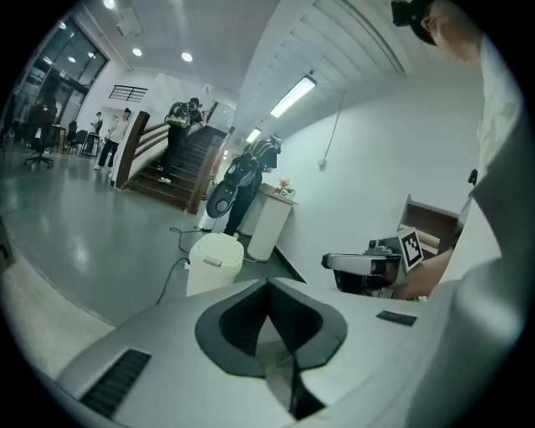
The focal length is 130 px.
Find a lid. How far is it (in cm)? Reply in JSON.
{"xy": [221, 247], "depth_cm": 58.2}
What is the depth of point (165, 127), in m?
2.168
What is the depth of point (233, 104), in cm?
509.5
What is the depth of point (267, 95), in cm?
204.7
